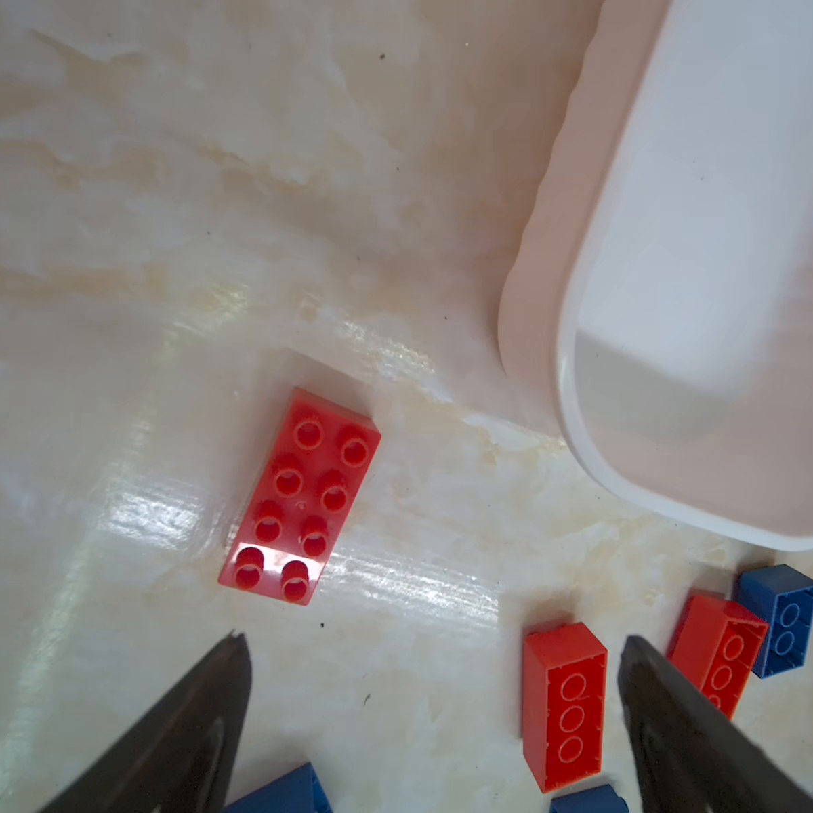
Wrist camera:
The red eight-stud brick at (301, 496): how long? Tell me briefly.

Tip to tip, the red eight-stud brick at (301, 496) measures about 66 mm.

Does the red eight-stud brick at (301, 496) fit in 10 mm of space side to side?

no

What's the depth to the red eight-stud brick at (301, 496)? Tell me briefly.

From the viewpoint of this photo, the red eight-stud brick at (301, 496) is 155 mm away.

